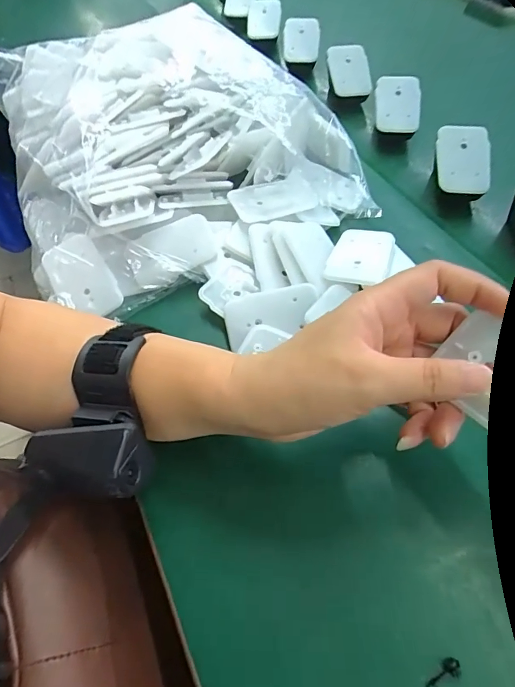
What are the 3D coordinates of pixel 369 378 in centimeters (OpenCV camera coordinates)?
(4.8, 1.5, 18.3)

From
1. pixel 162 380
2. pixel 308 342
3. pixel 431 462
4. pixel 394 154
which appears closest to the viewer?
pixel 308 342

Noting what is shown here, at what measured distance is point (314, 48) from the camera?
534 millimetres

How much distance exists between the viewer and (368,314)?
0.196 m

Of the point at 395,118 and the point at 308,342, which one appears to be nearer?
the point at 308,342

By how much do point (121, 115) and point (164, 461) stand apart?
0.951 ft

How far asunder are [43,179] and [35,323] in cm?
16.8

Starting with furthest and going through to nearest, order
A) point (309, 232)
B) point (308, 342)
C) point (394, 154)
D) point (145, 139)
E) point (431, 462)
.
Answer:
point (394, 154) > point (145, 139) > point (309, 232) > point (431, 462) > point (308, 342)

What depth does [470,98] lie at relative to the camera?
791 millimetres

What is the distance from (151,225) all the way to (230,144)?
0.100 metres

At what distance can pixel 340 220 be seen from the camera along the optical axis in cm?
36.5

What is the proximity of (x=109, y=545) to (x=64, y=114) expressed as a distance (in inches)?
13.23

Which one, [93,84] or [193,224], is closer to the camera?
[193,224]

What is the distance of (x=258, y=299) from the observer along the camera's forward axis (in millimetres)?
309

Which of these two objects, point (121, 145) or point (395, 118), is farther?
point (395, 118)

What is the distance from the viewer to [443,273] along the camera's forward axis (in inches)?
7.86

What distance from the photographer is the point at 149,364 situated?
226mm

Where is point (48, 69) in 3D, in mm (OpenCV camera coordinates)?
(-198, -260, 411)

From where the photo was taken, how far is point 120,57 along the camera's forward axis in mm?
390

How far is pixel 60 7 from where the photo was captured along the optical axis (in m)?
0.786

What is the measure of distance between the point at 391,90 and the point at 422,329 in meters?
0.318

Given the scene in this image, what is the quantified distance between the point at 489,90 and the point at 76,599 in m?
0.929

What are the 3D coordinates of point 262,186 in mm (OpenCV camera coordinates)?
(4, -129, 356)
